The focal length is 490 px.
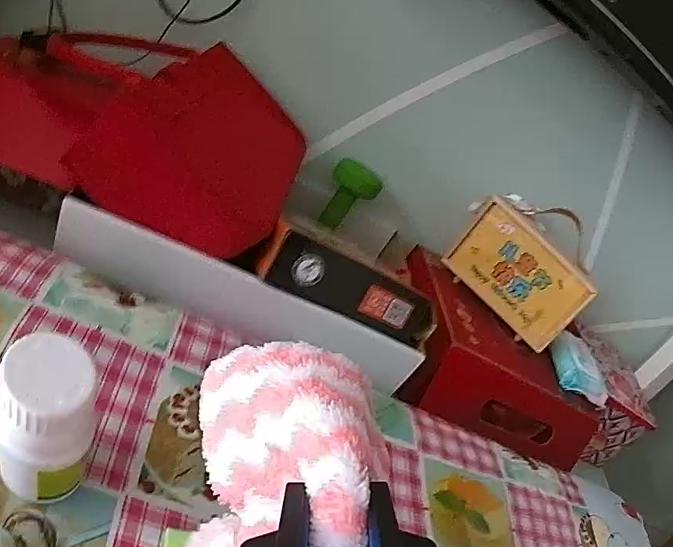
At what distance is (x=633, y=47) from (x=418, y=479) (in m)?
0.560

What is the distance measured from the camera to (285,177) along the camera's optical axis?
1.785ft

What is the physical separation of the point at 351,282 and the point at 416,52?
0.377 meters

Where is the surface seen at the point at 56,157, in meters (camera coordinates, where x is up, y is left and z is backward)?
(0.131, 0.278, -0.422)

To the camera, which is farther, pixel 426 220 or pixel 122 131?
pixel 426 220

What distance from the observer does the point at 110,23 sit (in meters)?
0.581

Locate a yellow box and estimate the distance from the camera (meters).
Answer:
[522, 274], 0.655 meters

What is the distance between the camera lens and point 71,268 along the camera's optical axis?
0.379 meters

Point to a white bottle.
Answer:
[45,420]

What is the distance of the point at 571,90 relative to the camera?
64.5cm

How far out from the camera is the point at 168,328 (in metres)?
0.388

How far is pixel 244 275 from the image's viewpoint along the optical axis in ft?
1.487

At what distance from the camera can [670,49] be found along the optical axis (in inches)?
17.92

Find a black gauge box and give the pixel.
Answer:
(349, 286)

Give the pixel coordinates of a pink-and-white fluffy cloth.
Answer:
(288,431)

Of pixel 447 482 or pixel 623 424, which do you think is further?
pixel 623 424

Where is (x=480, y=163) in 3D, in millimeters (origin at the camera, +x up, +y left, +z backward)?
(178, -220, -716)

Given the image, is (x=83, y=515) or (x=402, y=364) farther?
(x=402, y=364)

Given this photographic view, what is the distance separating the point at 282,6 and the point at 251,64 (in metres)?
0.096

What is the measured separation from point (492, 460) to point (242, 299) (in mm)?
319

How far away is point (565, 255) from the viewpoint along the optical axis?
62.3 centimetres
